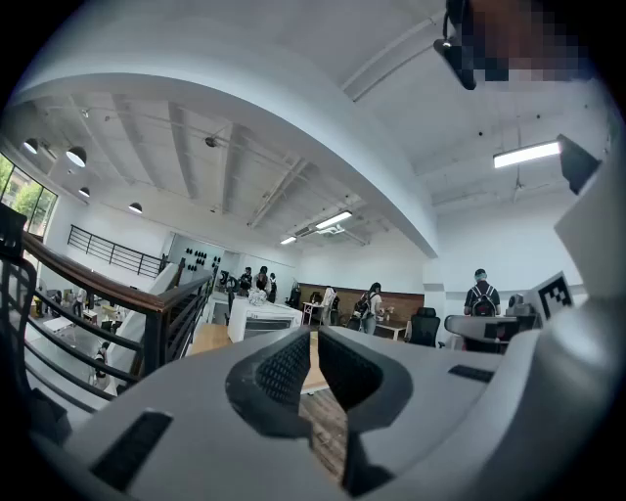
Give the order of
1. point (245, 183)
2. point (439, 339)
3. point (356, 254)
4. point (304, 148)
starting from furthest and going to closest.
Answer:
1. point (356, 254)
2. point (245, 183)
3. point (439, 339)
4. point (304, 148)

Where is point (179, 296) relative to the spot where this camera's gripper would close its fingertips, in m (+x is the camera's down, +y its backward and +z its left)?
(0.238, -0.653, 0.883)

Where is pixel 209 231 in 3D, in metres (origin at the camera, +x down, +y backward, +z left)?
(-0.951, -5.754, 4.514)

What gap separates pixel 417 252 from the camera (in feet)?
10.620

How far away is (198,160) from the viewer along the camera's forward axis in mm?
3195

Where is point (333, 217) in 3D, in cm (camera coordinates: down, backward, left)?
(-86.0, -353.2, -51.1)

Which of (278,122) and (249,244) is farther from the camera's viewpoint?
(249,244)

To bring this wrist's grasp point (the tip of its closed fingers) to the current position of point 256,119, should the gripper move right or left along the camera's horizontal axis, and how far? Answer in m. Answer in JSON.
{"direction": "left", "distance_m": 0.398}

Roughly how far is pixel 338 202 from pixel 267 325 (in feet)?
11.973

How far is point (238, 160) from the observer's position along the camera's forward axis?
121.78 inches

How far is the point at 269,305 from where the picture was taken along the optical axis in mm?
1020

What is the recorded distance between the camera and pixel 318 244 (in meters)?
6.562

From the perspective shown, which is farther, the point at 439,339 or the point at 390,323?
the point at 390,323

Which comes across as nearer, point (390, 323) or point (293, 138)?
point (293, 138)

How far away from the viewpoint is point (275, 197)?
13.031 feet

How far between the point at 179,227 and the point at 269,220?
4038mm

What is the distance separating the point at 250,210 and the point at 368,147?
5.254m

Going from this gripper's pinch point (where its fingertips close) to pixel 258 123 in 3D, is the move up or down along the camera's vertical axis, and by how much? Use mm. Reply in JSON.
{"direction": "up", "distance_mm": 984}

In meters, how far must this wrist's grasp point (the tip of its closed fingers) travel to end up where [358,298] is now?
4.629

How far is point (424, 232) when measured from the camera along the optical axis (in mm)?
2090

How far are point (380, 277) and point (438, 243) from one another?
1.741m

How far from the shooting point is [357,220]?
4066 millimetres

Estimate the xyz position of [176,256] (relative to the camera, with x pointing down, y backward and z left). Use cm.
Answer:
(18.7, -555.9, 640.4)

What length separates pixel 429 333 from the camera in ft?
6.890

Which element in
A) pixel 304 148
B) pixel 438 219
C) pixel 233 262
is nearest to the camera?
pixel 304 148

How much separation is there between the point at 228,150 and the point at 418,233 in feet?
13.050

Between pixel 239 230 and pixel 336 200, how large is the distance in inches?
188.78
